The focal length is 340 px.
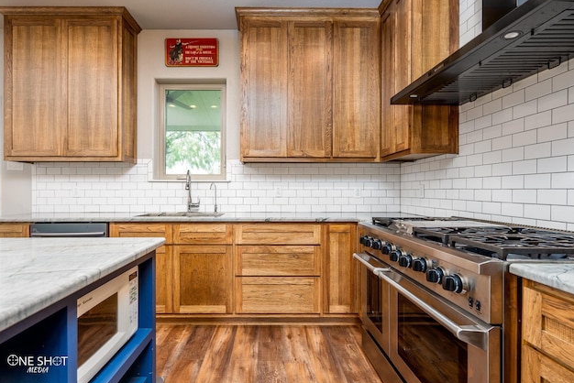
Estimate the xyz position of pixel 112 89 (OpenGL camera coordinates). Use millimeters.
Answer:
(-1526, 893, -2948)

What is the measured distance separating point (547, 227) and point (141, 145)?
10.6ft

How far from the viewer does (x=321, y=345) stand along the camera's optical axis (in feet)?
7.84

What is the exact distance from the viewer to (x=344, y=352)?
230 centimetres

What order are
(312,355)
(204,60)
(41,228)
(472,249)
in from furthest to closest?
1. (204,60)
2. (41,228)
3. (312,355)
4. (472,249)

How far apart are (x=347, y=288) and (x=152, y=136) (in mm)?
2319

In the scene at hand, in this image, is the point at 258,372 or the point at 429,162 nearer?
the point at 258,372

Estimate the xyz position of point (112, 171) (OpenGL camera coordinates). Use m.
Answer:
(-1.70, 0.19, -3.28)

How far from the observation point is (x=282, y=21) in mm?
2926

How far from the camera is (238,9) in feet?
9.46

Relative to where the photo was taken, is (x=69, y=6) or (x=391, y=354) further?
(x=69, y=6)

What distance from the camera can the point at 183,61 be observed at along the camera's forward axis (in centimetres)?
329

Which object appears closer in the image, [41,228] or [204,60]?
[41,228]

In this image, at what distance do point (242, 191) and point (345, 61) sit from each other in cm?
151

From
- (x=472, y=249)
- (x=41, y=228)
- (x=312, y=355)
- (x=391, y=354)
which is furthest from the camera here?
(x=41, y=228)

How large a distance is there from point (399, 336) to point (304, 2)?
2631mm

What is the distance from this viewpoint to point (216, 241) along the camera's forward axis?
274cm

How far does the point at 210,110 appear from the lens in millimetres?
3458

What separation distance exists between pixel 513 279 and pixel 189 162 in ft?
9.79

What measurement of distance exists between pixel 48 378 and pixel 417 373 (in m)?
1.38

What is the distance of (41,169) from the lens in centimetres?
326

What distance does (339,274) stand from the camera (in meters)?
2.74

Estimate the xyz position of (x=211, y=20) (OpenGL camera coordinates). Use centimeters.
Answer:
(-70, 158, -312)
